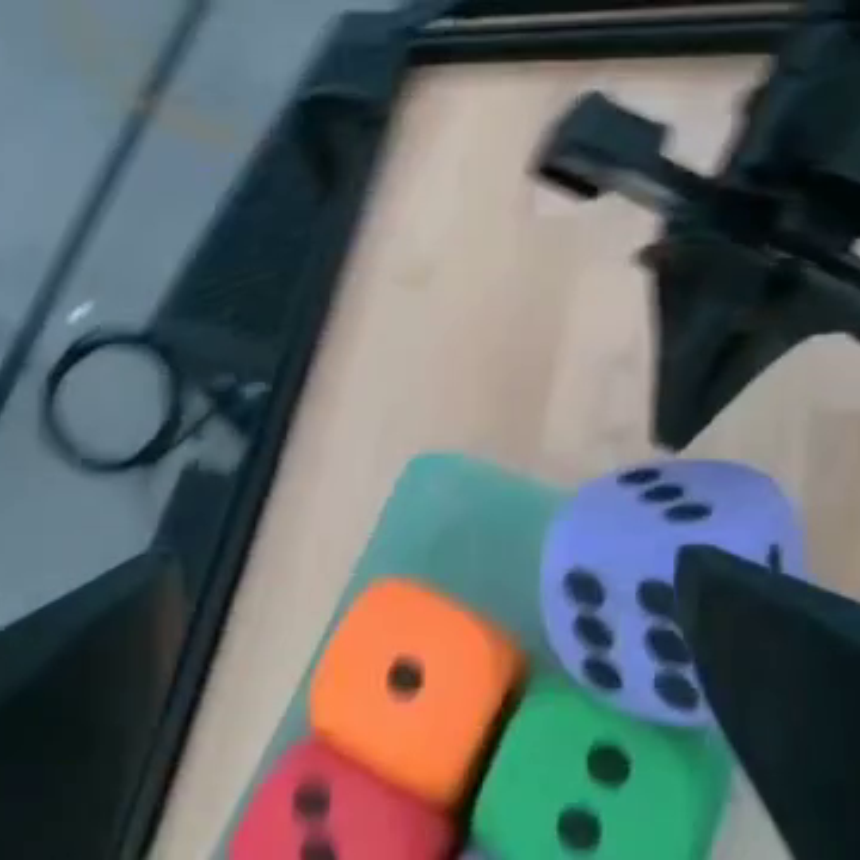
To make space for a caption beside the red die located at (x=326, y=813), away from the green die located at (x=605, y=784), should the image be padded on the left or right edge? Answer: left
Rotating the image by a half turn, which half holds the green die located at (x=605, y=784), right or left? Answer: left
